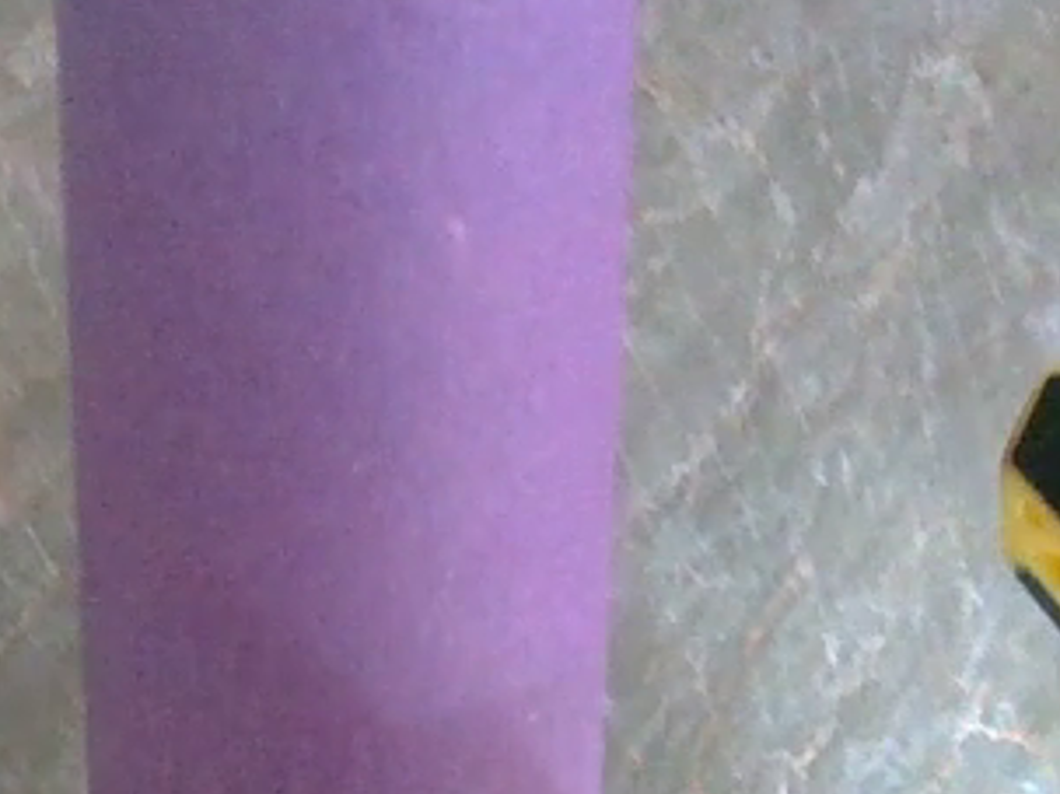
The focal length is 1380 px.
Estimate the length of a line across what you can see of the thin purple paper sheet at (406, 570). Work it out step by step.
Real size ~ 2.1 cm
Edge pixels: (85, 570), (606, 570)
Size in pixels = 606 - 85 = 521 px
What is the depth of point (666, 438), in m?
0.284
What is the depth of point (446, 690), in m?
0.052
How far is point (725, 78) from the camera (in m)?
0.296
